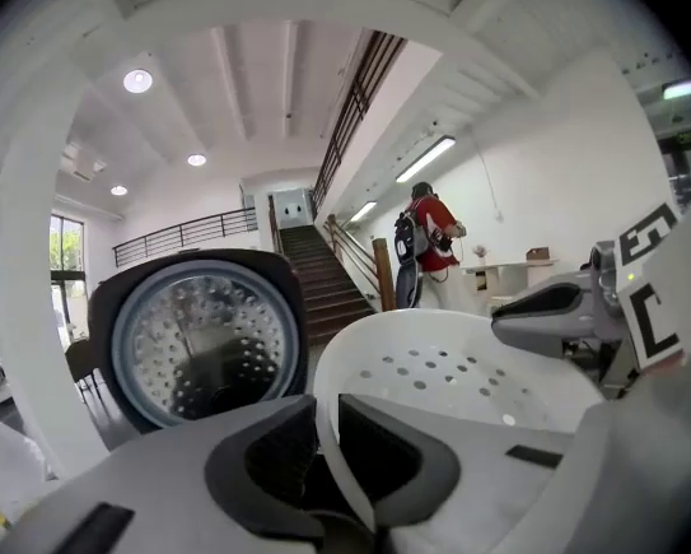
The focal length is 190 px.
Q1. Can you tell me whether point (x=270, y=376) or point (x=311, y=166) is closer to the camera?
a: point (x=311, y=166)
b: point (x=270, y=376)
A1. b

Q2. Looking at this photo, is point (x=392, y=171) farther from the camera than point (x=168, y=200)?
a: Yes
b: No
A2. b

Q3. Give the depth of point (x=208, y=209) relative to the camera.
a: 0.49 metres
b: 5.11 metres
c: 1.08 metres
d: 2.35 metres
A3. b

